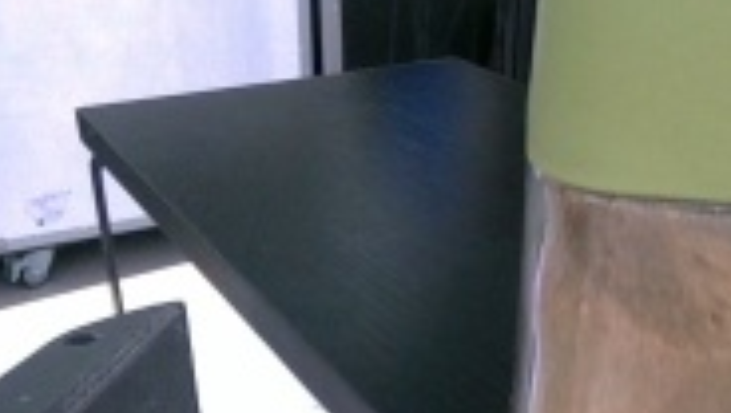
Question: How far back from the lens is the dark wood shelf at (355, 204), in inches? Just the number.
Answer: 12.1

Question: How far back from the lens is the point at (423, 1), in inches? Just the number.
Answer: 85.8

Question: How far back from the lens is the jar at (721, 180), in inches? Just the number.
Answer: 4.8

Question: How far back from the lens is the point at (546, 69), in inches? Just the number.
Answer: 5.1

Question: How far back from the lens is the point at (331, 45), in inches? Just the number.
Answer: 84.5

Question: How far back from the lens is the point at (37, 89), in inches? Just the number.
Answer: 76.3

